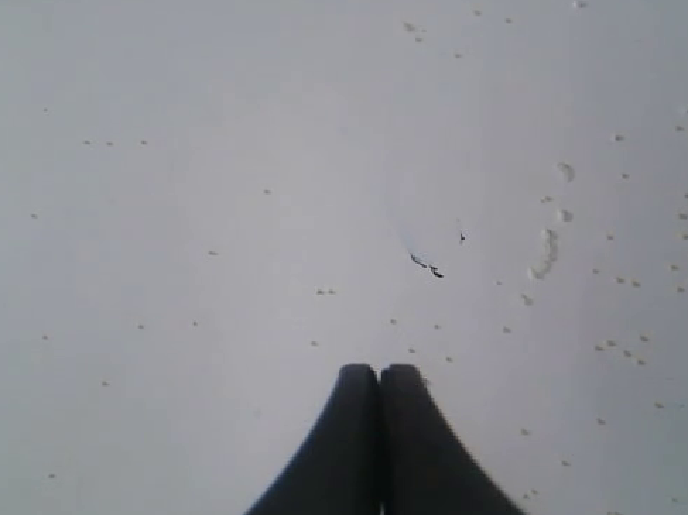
The surface at (502,78) is at a depth of 9.8 in.
Measured from the camera, the surface at (478,510) is 2.9 in away.
The surface at (595,447) sits 9.5 in from the camera.
